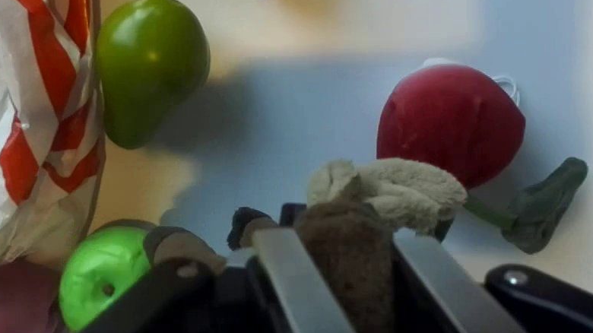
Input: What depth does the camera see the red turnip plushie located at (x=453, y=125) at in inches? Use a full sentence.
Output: The range from the camera to the red turnip plushie located at (x=453, y=125) is 11.9 inches.
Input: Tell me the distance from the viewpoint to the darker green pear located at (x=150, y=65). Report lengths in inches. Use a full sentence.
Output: The darker green pear located at (x=150, y=65) has a depth from the camera of 12.0 inches.
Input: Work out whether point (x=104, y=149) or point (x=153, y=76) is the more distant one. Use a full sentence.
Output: Between point (x=153, y=76) and point (x=104, y=149), the one that lies farther from the camera is point (x=104, y=149).
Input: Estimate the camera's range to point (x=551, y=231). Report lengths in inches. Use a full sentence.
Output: Point (x=551, y=231) appears at a camera distance of 14.1 inches.
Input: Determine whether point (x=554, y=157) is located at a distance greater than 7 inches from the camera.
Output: yes
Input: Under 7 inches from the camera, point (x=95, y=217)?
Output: no
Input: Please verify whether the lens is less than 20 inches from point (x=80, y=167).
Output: yes
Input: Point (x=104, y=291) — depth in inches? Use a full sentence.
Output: Point (x=104, y=291) is at a depth of 11.3 inches.
